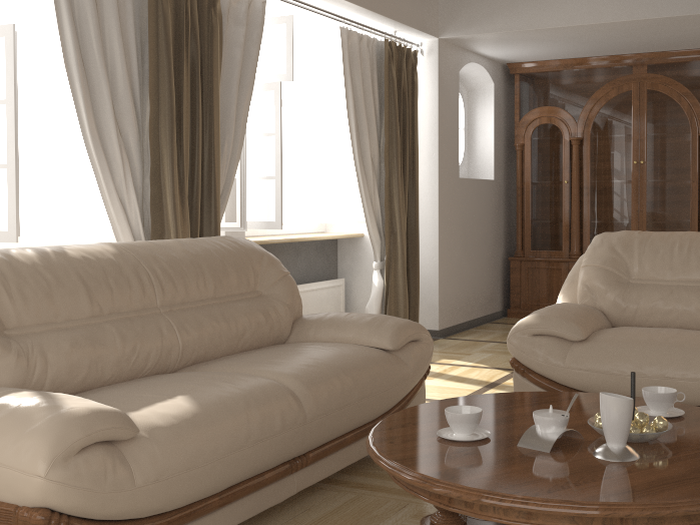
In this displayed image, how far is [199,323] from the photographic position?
3308mm

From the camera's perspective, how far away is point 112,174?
410 centimetres

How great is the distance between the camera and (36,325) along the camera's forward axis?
9.09ft

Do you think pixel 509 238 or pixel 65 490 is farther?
pixel 509 238

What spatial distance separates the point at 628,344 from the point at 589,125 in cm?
430

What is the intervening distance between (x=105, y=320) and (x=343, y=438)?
0.92 meters

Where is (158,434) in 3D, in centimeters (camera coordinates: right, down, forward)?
(-50, 45, 239)

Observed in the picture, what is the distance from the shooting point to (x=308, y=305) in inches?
264

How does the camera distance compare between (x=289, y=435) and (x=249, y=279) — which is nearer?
(x=289, y=435)

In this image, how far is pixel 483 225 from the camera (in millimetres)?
7618

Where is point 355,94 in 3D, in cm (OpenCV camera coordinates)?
(3, -114, 601)

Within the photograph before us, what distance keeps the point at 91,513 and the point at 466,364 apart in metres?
3.84

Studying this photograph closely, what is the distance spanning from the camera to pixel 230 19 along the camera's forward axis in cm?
481

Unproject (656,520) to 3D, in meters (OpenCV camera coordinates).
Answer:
(0.68, 0.57, 1.96)

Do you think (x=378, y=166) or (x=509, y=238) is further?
(x=509, y=238)

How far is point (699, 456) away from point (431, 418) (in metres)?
0.79

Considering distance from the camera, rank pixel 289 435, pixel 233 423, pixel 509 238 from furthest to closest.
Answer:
pixel 509 238 → pixel 289 435 → pixel 233 423

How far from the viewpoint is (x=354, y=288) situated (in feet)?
23.6

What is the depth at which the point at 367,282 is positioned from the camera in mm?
7138

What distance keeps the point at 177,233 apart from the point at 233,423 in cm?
178

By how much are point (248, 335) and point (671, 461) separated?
5.92 feet

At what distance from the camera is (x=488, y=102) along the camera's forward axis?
781cm

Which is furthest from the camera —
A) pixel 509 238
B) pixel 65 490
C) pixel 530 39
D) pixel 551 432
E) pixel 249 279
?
pixel 509 238
